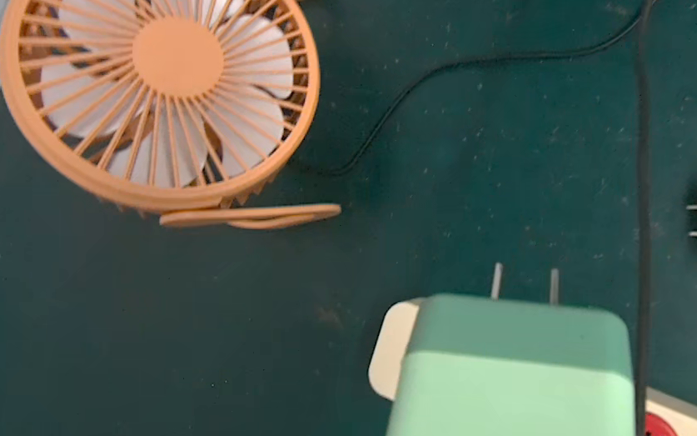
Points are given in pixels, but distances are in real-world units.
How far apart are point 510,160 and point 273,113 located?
0.403 feet

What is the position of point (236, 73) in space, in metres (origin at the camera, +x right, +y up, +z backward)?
(-0.049, 0.065, -0.290)

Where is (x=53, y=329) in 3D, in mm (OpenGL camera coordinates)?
(-177, -65, -428)

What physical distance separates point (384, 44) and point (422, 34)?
0.02 metres

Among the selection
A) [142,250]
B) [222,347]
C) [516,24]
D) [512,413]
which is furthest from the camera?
[142,250]

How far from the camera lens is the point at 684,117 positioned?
253 millimetres

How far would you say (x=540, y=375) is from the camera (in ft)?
0.29

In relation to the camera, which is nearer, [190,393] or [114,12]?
[114,12]

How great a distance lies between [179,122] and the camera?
284 millimetres

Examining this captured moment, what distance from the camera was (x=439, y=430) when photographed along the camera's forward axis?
0.289 ft

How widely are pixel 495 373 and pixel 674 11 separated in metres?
0.26

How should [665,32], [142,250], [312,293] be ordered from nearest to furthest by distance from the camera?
[665,32], [312,293], [142,250]

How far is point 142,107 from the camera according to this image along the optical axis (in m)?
0.28

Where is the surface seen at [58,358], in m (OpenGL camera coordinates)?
(-0.172, -0.082, -0.423)

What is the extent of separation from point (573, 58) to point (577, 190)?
2.69 inches

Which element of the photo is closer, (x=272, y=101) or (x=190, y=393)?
(x=272, y=101)

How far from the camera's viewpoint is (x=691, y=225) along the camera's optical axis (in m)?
0.25

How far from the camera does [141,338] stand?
1.299ft

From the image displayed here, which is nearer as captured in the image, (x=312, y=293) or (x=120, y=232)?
(x=312, y=293)

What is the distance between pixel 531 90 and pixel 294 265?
0.550 ft

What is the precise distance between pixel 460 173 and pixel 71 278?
0.868 ft

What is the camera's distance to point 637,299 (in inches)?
10.20

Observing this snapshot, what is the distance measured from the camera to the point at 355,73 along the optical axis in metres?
0.34
